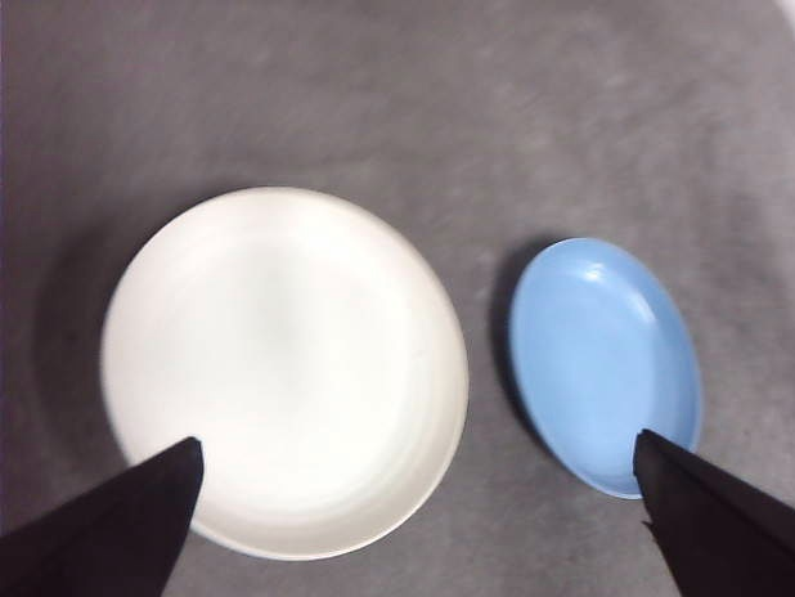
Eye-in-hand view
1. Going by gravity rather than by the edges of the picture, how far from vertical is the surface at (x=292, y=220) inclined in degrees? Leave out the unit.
37
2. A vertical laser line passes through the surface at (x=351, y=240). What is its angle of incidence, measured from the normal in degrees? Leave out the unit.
51
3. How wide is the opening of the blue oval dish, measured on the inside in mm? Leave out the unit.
188
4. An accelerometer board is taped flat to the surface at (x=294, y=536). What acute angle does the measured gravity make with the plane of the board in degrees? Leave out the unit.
34
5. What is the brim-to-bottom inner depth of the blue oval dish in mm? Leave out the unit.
20
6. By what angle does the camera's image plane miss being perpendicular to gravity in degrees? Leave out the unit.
35
